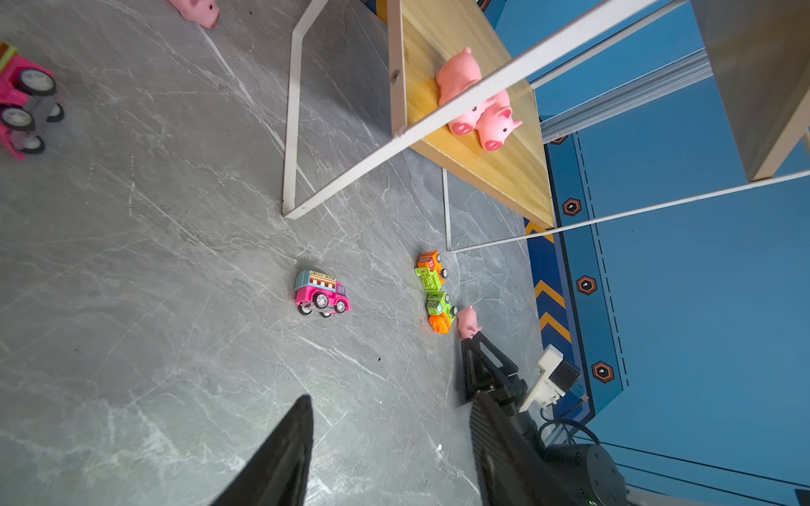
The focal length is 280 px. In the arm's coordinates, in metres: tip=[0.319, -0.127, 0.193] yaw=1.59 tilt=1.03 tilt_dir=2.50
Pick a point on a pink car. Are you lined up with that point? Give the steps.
Pink car: at (319, 292)
Spot straight below the gripper: (219, 371)
Offset right in the image ≈ 0.063 m
Offset up in the image ≈ 0.059 m
Image right, in the arm's axes = (cos(yaw), sin(yaw)) = (cos(1.59), sin(1.59)) = (-0.019, 1.000)
Image up, in the arm's axes = (-sin(yaw), cos(yaw)) = (-1.000, -0.019)
Move = offset right × image right + offset up × image up = 0.063 × (-0.019, 1.000) + 0.059 × (-1.000, -0.019) = (-0.060, 0.062) m
Target = tip + move = (0.319, -0.127) + (-0.060, 0.062) = (0.259, -0.065) m
Length of the move = √((-0.060)² + 0.062²) = 0.086 m
Lined up (within 0.02 m)? 0.086 ≥ 0.02, so no
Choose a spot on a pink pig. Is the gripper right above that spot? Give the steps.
Pink pig: at (496, 125)
Spot straight below the gripper: (219, 371)
Offset right in the image ≈ 0.115 m
Offset up in the image ≈ 0.168 m
Image right, in the arm's axes = (cos(yaw), sin(yaw)) = (cos(1.59), sin(1.59)) = (-0.019, 1.000)
Image up, in the arm's axes = (-sin(yaw), cos(yaw)) = (-1.000, -0.019)
Move = offset right × image right + offset up × image up = 0.115 × (-0.019, 1.000) + 0.168 × (-1.000, -0.019) = (-0.170, 0.112) m
Target = tip + move = (0.319, -0.127) + (-0.170, 0.112) = (0.149, -0.015) m
Length of the move = √((-0.170)² + 0.112²) = 0.204 m
Lined up (within 0.02 m)? 0.204 ≥ 0.02, so no
